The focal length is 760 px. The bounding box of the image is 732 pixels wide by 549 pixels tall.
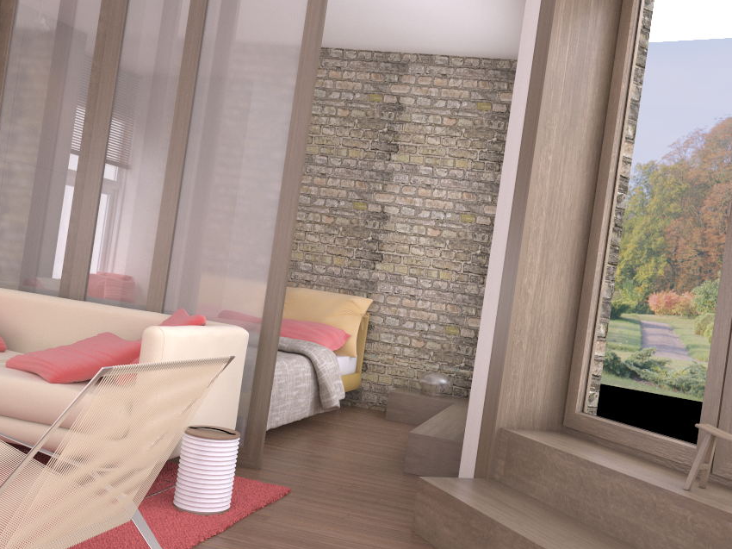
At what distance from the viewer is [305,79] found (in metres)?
4.16

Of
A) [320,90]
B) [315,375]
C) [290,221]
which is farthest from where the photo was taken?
[320,90]

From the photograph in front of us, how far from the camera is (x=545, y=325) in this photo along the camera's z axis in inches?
142

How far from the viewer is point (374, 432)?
224 inches

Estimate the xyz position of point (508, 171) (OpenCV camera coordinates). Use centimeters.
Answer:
(71, -51, 378)

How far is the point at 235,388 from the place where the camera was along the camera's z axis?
3881 millimetres

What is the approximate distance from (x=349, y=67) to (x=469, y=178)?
5.10ft

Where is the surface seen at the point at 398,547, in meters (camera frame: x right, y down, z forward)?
(0.13, 1.12, 3.09)

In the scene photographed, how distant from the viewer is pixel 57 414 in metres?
3.21

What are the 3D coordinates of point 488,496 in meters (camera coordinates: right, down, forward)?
(0.51, 0.93, 3.16)

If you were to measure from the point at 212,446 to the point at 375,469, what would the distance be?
155 centimetres

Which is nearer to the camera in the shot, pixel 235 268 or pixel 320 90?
pixel 235 268

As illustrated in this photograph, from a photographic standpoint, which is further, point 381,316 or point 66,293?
point 381,316

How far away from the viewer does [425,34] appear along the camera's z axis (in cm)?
645

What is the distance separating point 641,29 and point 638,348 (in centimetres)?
151

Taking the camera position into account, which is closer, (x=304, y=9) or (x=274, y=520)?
(x=274, y=520)

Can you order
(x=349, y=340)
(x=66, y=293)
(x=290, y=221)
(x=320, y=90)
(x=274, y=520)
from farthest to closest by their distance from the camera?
1. (x=320, y=90)
2. (x=349, y=340)
3. (x=66, y=293)
4. (x=290, y=221)
5. (x=274, y=520)

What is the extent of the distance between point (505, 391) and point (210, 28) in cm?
257

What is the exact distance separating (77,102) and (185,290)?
1.38 meters

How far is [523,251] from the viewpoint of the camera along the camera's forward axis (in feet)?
11.6

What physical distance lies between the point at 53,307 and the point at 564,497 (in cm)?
284

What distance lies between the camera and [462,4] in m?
5.70

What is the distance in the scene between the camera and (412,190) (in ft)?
22.6
